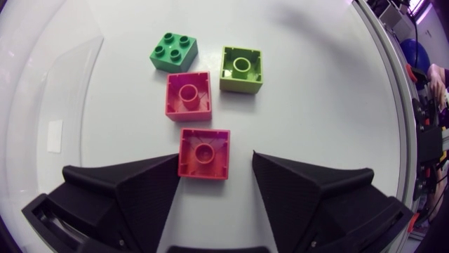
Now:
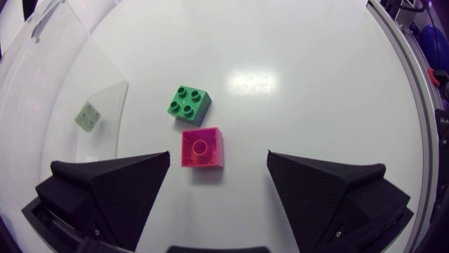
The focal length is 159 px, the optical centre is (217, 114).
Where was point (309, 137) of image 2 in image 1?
[300, 96]
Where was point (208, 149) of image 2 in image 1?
[197, 95]
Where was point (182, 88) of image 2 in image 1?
[169, 34]
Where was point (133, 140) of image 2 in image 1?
[104, 95]
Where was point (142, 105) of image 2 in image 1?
[117, 57]
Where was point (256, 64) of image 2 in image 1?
[246, 24]
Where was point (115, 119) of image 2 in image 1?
[85, 75]
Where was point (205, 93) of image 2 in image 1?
[194, 40]
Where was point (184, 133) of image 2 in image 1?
[170, 77]
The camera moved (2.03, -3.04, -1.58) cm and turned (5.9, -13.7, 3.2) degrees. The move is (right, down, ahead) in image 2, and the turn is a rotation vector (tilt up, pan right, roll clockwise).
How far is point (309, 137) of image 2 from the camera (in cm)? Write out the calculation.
In image 1: (300, 96)
Lens distortion: too large to triangulate
Depth ≈ 12.9 cm
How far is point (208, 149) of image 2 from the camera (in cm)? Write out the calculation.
In image 1: (197, 95)
Lens distortion: small
Without the rotation = (197, 95) rotated by (-5.9, 13.7, -3.2) degrees = (235, 112)
Disparity in y = 112 − 149 = -37 px
Pixels from centre = 112 − 114 = -2 px
Depth = (focal length × move down − pixels from centre × move ahead) / disparity = (159 × (-3.04) − (-2) × (-1.58)) / (-37) = (-483.36 − 3.16) / (-37) = -486.52 / (-37) = 13.1 cm
